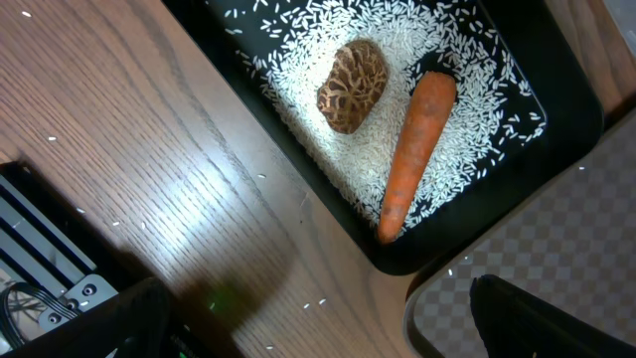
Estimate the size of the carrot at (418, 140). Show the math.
Real size ≈ 13.4 cm
Endpoints: (385, 243), (441, 74)
Apparent size = sqrt((441 - 385)^2 + (243 - 74)^2) = 178 px
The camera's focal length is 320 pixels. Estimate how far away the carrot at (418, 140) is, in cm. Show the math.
Distance from the camera = focal length * real size / apparent size = 320 * 13.4 / 178 = 24.1 cm
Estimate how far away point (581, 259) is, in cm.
28.0
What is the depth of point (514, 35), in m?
0.231
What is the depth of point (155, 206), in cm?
26.6
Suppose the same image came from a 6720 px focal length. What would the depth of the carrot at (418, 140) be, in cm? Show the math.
Distance from the camera = focal length * real size / apparent size = 6720 * 13.4 / 178 = 505.9 cm
